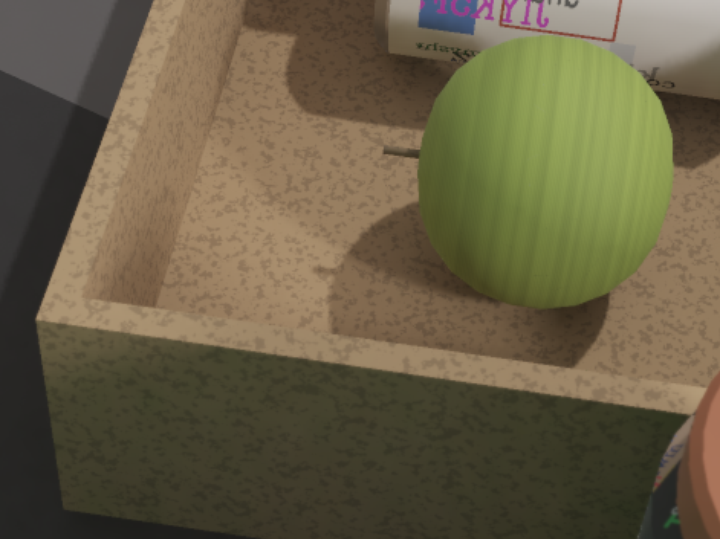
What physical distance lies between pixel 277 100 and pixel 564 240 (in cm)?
13.5

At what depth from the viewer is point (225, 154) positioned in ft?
1.682

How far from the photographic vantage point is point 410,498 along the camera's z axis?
40.5 centimetres

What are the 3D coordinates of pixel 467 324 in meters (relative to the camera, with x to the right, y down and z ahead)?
(0.030, 0.015, 0.473)

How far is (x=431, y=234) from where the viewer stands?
1.485 feet

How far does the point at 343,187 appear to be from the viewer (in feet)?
1.661

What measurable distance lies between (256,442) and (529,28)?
17.2 cm

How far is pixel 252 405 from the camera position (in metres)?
0.387

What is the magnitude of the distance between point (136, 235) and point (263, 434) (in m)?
0.069

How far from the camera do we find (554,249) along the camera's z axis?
431mm

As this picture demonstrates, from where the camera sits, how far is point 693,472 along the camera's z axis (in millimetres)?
277

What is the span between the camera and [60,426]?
40.4 cm

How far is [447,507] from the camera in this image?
406 millimetres

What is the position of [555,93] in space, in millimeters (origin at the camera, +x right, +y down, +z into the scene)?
(50, -45, 429)

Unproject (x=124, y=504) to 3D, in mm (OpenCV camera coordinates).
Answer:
(-58, 58, 426)

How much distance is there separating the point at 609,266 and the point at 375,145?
0.106m
